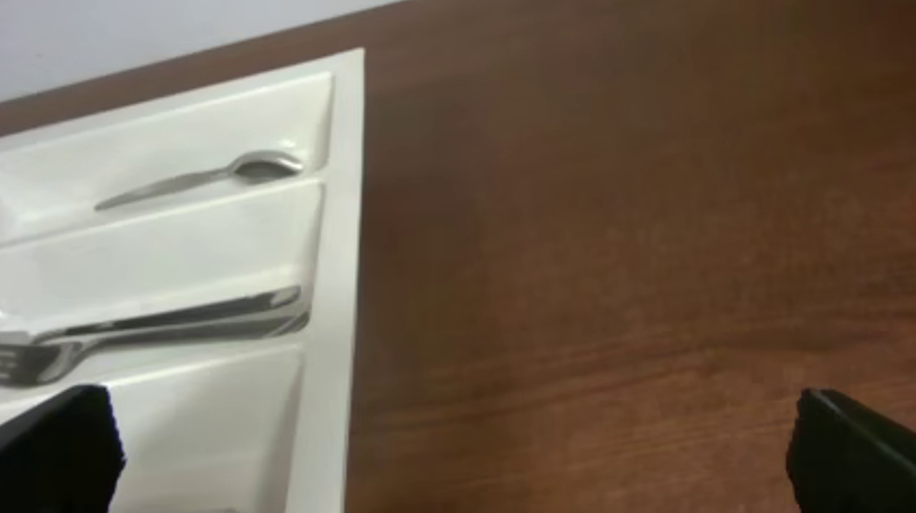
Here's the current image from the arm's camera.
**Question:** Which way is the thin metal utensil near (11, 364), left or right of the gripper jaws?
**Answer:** left

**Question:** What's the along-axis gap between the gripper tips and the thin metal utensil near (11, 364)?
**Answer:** approximately 20.0 centimetres

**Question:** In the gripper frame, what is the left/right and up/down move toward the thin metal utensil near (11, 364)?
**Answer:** left 21.7 centimetres / down 16.3 centimetres

